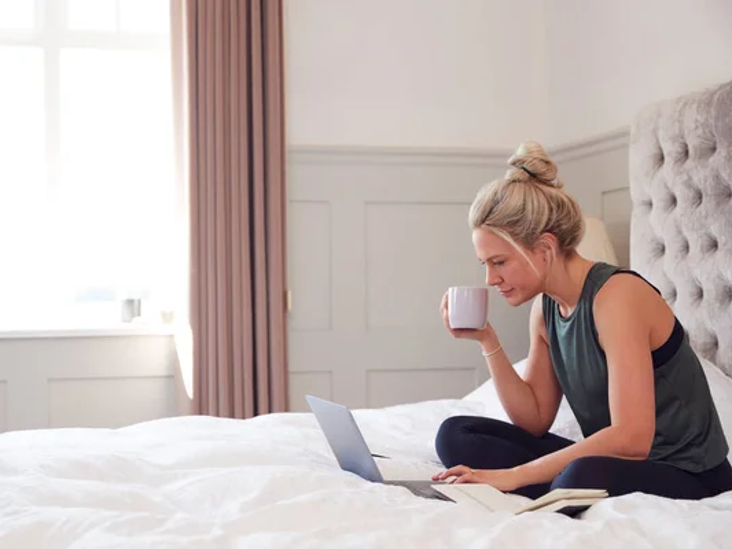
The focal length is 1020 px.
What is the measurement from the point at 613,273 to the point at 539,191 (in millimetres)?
218

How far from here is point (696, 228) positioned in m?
2.81

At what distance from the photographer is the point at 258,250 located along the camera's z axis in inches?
157

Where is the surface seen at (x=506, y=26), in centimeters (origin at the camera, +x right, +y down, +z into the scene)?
(60, -106, 439)

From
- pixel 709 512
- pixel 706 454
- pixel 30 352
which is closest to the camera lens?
pixel 709 512

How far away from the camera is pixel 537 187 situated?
205 cm

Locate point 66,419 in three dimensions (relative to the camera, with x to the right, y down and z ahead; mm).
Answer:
(-1176, 569, 3990)

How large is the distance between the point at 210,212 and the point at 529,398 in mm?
1995

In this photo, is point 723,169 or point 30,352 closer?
point 723,169

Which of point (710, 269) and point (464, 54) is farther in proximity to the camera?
point (464, 54)

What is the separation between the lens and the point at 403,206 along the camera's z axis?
14.0 ft

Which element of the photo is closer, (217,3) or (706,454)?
(706,454)

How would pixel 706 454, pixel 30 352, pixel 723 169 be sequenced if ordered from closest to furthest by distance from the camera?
pixel 706 454, pixel 723 169, pixel 30 352

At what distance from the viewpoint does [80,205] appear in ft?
13.6

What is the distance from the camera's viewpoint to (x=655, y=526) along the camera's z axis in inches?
57.7

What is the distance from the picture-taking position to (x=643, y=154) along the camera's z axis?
306cm

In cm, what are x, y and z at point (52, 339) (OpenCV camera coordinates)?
(-122, 25, 396)

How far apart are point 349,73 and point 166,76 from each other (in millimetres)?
760

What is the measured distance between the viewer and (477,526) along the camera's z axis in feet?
4.94

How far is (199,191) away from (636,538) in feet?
9.21

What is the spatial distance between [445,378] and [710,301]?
1.68m

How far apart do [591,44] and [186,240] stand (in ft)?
5.70

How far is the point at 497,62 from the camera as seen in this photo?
14.4 feet
